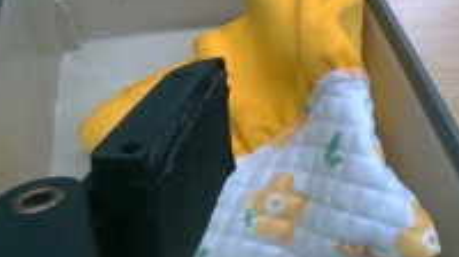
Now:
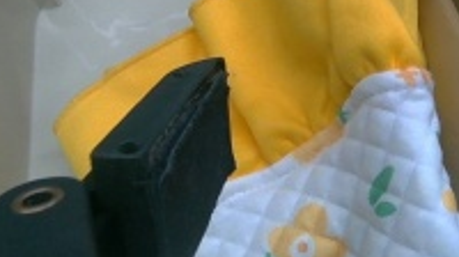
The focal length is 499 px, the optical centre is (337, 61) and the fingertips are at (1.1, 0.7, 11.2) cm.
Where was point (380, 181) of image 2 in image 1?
[332, 144]
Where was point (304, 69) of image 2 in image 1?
[278, 82]
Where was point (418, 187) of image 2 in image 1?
[358, 141]
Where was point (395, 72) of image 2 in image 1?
[343, 70]
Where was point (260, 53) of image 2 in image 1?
[245, 74]
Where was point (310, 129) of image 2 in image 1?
[282, 125]
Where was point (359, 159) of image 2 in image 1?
[317, 134]
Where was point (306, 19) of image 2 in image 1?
[282, 42]
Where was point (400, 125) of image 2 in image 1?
[346, 103]
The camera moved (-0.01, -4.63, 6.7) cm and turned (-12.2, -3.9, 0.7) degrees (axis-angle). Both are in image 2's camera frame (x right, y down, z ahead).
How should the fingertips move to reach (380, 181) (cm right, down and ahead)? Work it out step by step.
Same point in image 1: (332, 144)
Lens distortion: small
Corrected for the turn = (332, 144) rotated by (12.2, 3.9, -0.7) degrees = (366, 37)
Parallax in y = 37 - 181 = -144 px
Pixels from centre = 37 - 61 = -24 px
Depth = (focal length × move down - pixels from centre × move ahead) / parallax = (499 × (-4.63) - (-24) × 6.7) / (-144) = (-2310.37 - (-160.8)) / (-144) = -2149.57 / (-144) = 14.9 cm
Right of the camera = (x - centre x) × depth / focal length = (380 - 337) × 14.9 / 499 = 1.3 cm
Down from the camera = (y - centre y) × depth / focal length = (181 - 61) × 14.9 / 499 = 3.6 cm
From the fingertips = (right, down, depth) - fingertips = (1.3, 3.6, 14.9) - (1.1, 0.7, 11.2) = (0.2, 2.9, 3.7) cm
Between the fingers? no
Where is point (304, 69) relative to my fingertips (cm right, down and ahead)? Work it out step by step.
Same point in image 1: (278, 82)
Lens distortion: small
Corrected for the turn = (278, 82) rotated by (12.2, 3.9, -0.7) degrees = (311, -24)
Parallax in y = -24 - 69 = -93 px
Pixels from centre = -24 - 61 = -85 px
Depth = (focal length × move down - pixels from centre × move ahead) / parallax = (499 × (-4.63) - (-85) × 6.7) / (-93) = (-2310.37 - (-569.5)) / (-93) = -1740.87 / (-93) = 18.7 cm
Right of the camera = (x - centre x) × depth / focal length = (304 - 337) × 18.7 / 499 = -1.2 cm
Down from the camera = (y - centre y) × depth / focal length = (69 - 61) × 18.7 / 499 = 0.3 cm
From the fingertips = (right, down, depth) - fingertips = (-1.2, 0.3, 18.7) - (1.1, 0.7, 11.2) = (-2.3, -0.4, 7.5) cm
Between the fingers? no
